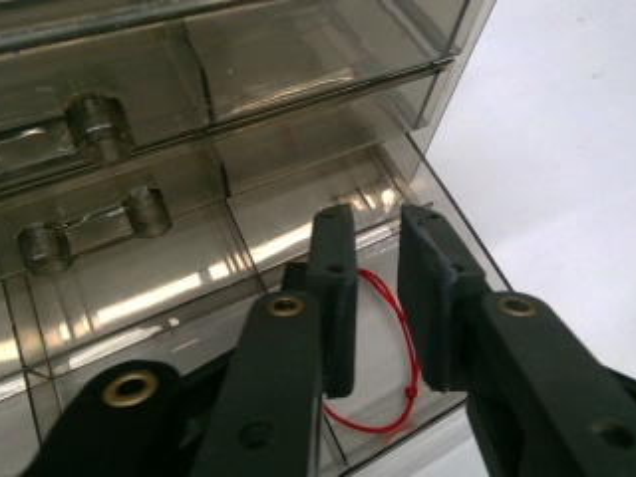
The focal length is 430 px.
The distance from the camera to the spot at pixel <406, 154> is 17.5 centimetres.
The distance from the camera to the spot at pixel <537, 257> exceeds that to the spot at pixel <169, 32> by 9.8 centimetres.
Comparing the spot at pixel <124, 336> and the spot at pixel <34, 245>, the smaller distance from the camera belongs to the spot at pixel <34, 245>.
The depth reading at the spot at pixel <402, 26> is 10.9 centimetres.
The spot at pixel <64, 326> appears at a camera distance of 15.0 centimetres.
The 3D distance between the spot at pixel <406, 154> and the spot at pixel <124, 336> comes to 12.5 centimetres.
